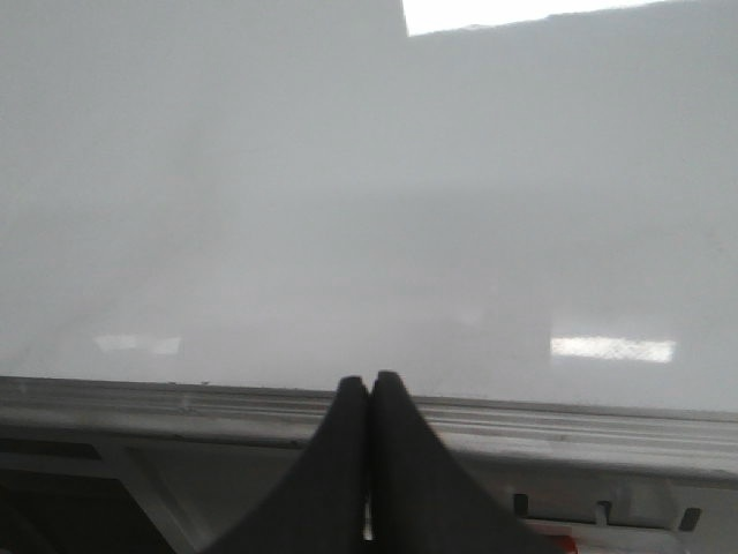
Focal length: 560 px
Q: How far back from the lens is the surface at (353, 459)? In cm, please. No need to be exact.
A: About 8 centimeters from the camera.
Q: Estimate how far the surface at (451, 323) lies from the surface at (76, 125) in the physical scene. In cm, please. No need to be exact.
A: I'd say 17 centimeters.
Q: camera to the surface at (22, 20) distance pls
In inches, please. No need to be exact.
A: 10 inches from the camera.
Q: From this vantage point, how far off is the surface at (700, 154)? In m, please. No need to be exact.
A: 0.18 meters, roughly.
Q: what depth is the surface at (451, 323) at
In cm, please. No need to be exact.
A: The camera is 19 centimeters from the surface at (451, 323).
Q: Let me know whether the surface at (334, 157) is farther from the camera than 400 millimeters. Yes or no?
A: No
